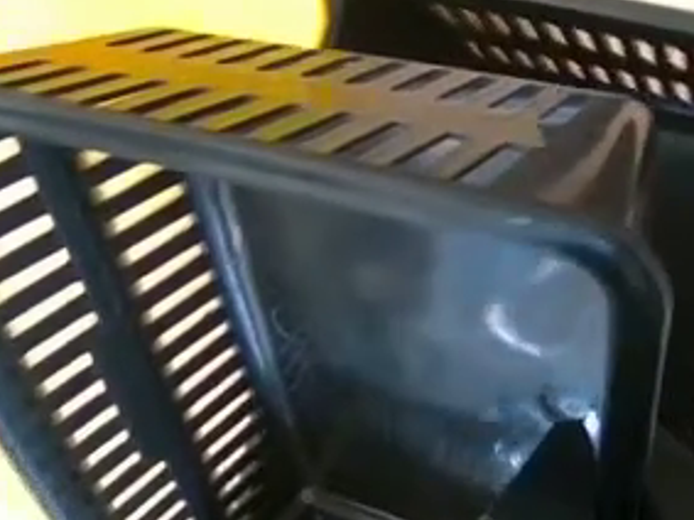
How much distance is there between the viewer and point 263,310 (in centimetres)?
17.6

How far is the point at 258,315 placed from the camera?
0.177m

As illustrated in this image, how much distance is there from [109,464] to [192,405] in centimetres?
2.0

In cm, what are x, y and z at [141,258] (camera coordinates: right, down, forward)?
(-3.8, 0.0, 16.0)

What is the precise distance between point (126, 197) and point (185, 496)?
64mm

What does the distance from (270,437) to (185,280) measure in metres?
0.046

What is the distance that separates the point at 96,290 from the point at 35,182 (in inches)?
0.86

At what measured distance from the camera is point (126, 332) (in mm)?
160

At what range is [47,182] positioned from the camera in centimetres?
14.7

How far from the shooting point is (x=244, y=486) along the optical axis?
0.610 ft

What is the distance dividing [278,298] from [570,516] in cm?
10.8

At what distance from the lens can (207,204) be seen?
167mm

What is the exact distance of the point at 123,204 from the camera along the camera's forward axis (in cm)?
15.7

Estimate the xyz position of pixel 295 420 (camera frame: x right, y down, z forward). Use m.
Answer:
(-0.011, 0.038, 0.191)

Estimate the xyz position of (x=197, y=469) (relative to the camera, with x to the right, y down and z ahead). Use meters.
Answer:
(-0.031, 0.045, 0.176)

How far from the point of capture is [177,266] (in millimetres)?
166

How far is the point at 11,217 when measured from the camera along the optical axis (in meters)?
0.143
